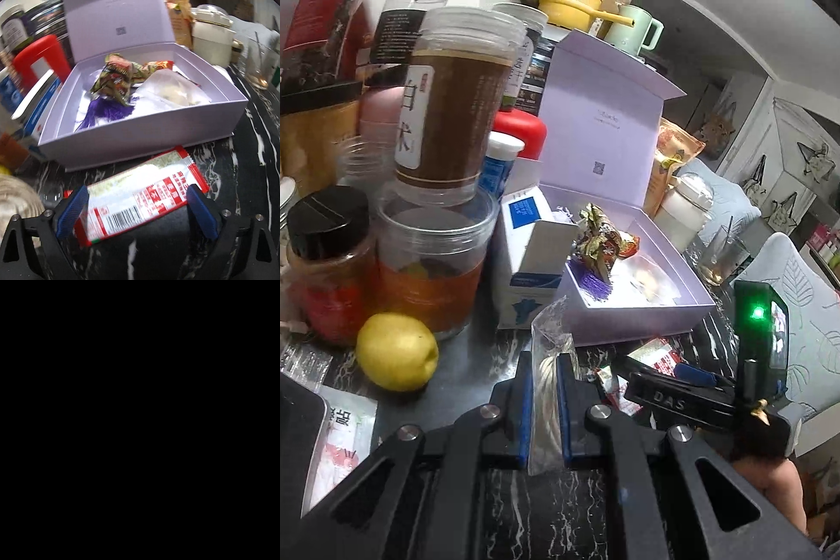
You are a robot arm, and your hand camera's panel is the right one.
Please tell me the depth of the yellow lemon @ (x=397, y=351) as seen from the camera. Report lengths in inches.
5.2 inches.
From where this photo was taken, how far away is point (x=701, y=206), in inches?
16.6 inches.
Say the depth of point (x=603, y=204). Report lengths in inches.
16.3 inches.
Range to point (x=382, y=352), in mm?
127 millimeters.
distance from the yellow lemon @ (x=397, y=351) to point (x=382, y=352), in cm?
1.0 centimeters.
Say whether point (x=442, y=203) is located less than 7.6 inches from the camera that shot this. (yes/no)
Yes.
